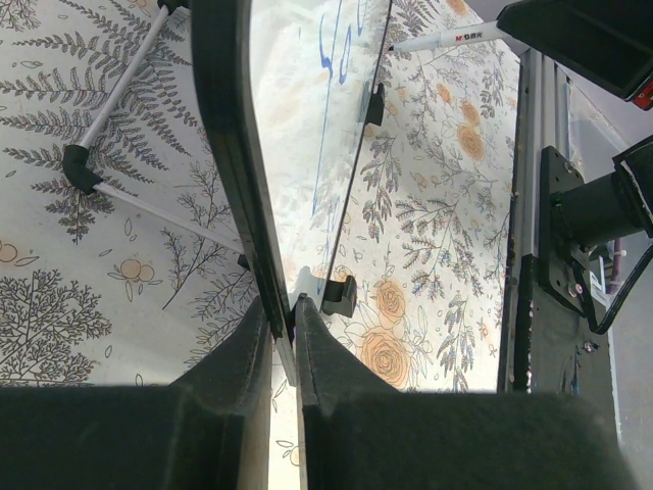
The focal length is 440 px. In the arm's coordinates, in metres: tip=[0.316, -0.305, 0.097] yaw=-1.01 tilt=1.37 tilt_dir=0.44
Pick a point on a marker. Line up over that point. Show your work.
Marker: at (478, 33)
Going straight down, the gripper lands at: (197, 356)
Error right in the image ~ 0.119 m
Error up in the image ~ 0.188 m
Image right, in the arm's axes = (cos(yaw), sin(yaw)) = (cos(-1.01), sin(-1.01)) = (0.532, -0.847)
Image up, in the arm's axes = (-sin(yaw), cos(yaw)) = (0.847, 0.532)
Move = error right * image right + error up * image up = 0.119 * (0.532, -0.847) + 0.188 * (0.847, 0.532) = (0.223, -0.001) m
New position = tip + move = (0.316, -0.305) + (0.223, -0.001) = (0.539, -0.306) m
Length of the move = sqrt(0.223**2 + (-0.001)**2) = 0.223 m
Lined up before moving (within 0.02 m)? 0.223 >= 0.02, so no
